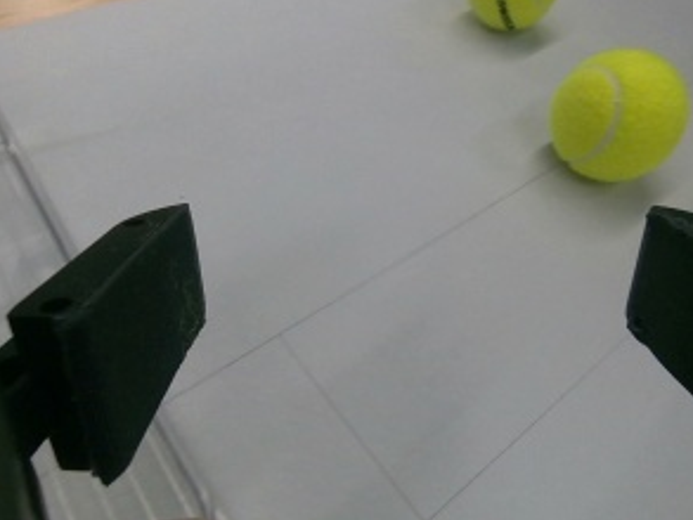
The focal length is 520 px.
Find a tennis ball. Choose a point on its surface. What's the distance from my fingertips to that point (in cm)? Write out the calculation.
Where the fingertips would meet: pixel (405, 254), depth ~ 10.8 cm
Tennis ball: pixel (620, 98), depth ~ 23.9 cm
Forward = object depth - fingertip depth = 23.9 - 10.8 = 13.1 cm
Right of the fingertips ~ 10.7 cm
Down from the fingertips ~ -7.9 cm
Total distance = sqrt(forward**2 + right**2 + down**2) = sqrt(13.1**2 + 10.7**2 + (-7.9)**2) = 18.7 cm
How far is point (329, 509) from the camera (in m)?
0.175
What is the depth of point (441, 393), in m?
0.204
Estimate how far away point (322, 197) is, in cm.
26.2
